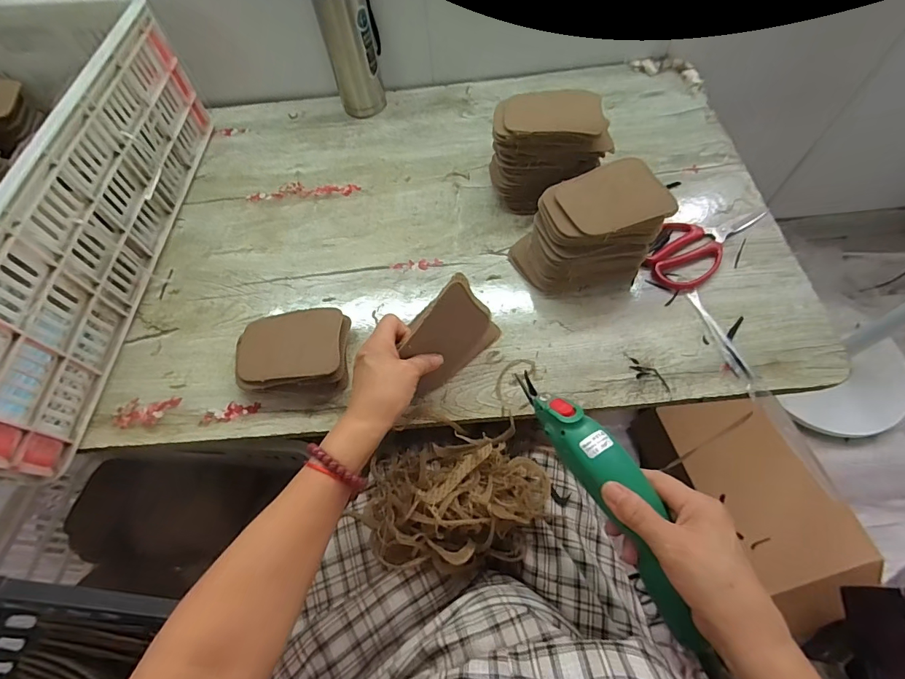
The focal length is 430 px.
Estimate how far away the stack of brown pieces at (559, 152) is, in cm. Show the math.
Endpoints: (492, 148), (614, 148)
Physical span ≈ 16.4 cm
Span in pixels = 614 − 492 = 122 px
Distance from the camera = focal length × physical span ÷ span in pixels = 430 × 16.4 ÷ 122 = 57.8 cm
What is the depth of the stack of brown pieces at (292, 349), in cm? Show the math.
Endpoints: (235, 348), (346, 348)
Physical span ≈ 12.6 cm
Span in pixels = 346 − 235 = 111 px
Distance from the camera = focal length × physical span ÷ span in pixels = 430 × 12.6 ÷ 111 = 48.8 cm
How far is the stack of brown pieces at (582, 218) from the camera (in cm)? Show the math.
Endpoints: (637, 158), (549, 294)
Physical span ≈ 19.3 cm
Span in pixels = √((637 − 549)² + (294 − 158)²) = 162 px
Distance from the camera = focal length × physical span ÷ span in pixels = 430 × 19.3 ÷ 162 = 51.2 cm
